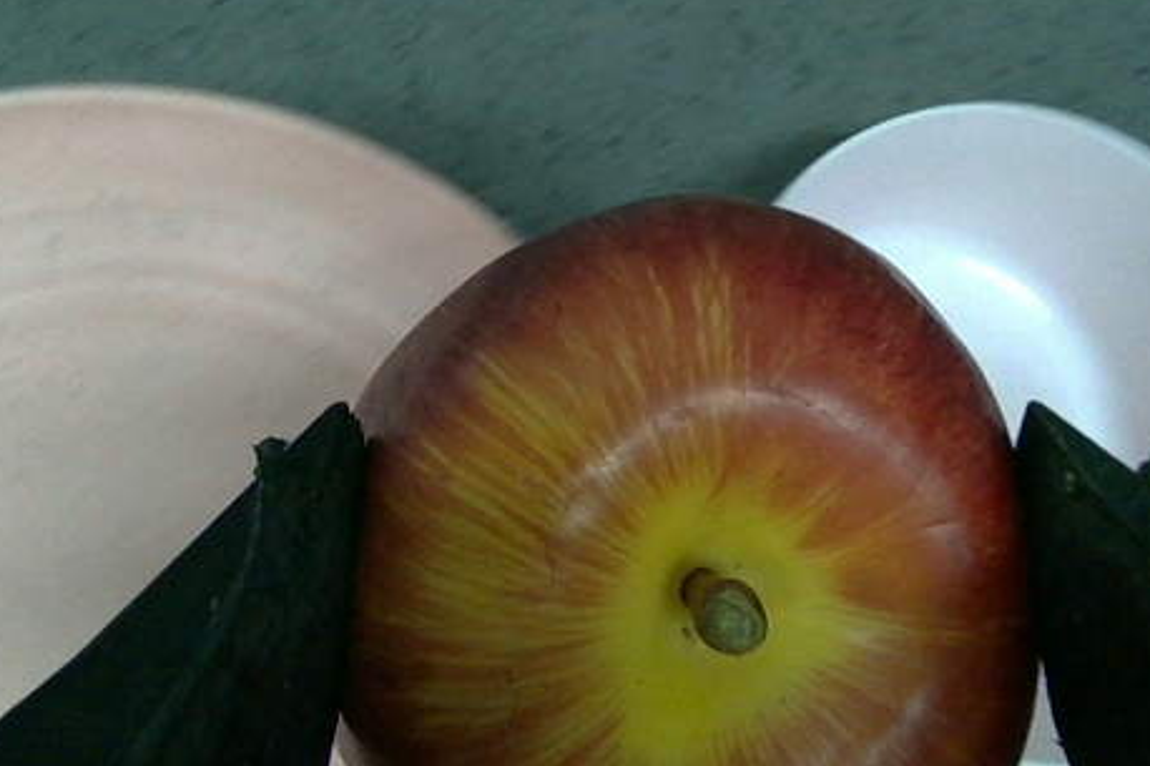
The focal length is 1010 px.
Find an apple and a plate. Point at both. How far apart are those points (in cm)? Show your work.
Apple: at (694, 558), depth ≈ 8.5 cm
Plate: at (1106, 295), depth ≈ 22.0 cm
Offset across the image ≈ 10.7 cm
Depth offset = 22.0 - 8.5 = 13.5 cm
Distance = sqrt(offset across the image^2 + depth offset^2) = sqrt(10.7^2 + 13.5^2) = 17.2 cm
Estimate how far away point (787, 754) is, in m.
0.082
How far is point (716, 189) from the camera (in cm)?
23.1
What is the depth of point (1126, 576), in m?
0.076
